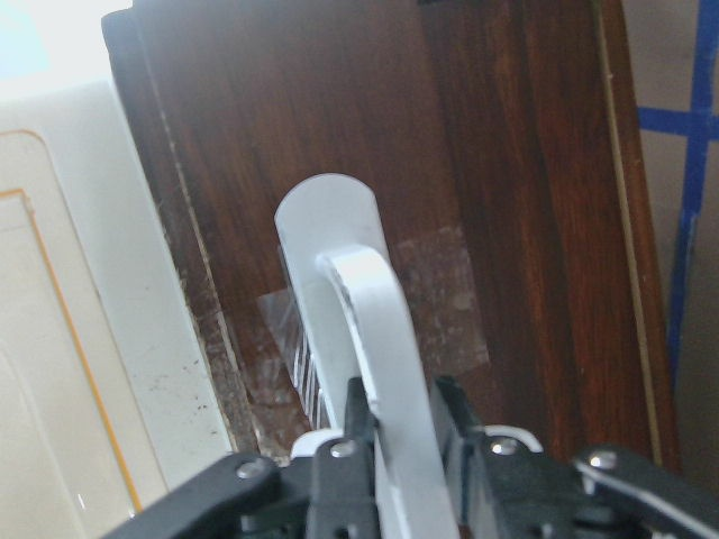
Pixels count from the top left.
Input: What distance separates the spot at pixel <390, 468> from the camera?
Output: 5.4 in
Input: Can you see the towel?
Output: no
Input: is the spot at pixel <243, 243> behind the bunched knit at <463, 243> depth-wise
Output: not in frame
